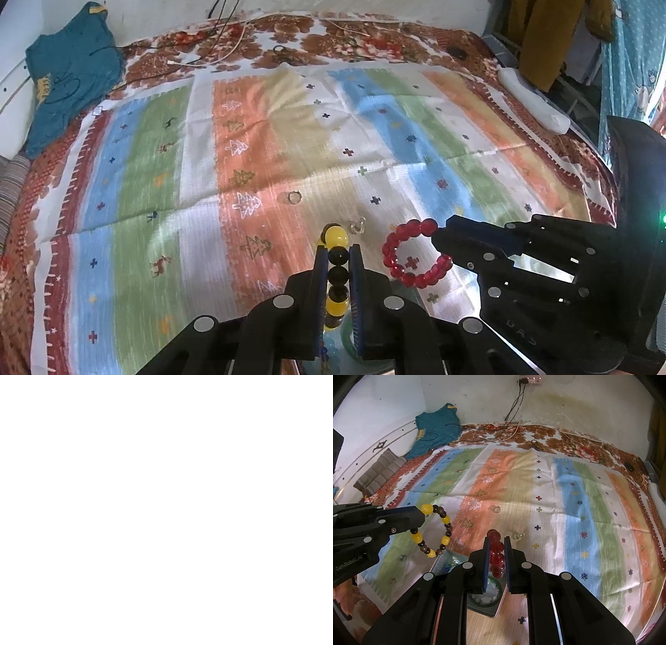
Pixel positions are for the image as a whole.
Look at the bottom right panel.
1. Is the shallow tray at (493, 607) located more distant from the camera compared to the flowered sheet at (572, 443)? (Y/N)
N
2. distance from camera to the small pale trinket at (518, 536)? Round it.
12 in
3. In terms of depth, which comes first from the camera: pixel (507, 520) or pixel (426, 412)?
pixel (507, 520)
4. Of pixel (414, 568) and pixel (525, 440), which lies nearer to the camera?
pixel (414, 568)
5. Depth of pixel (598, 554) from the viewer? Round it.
10 in
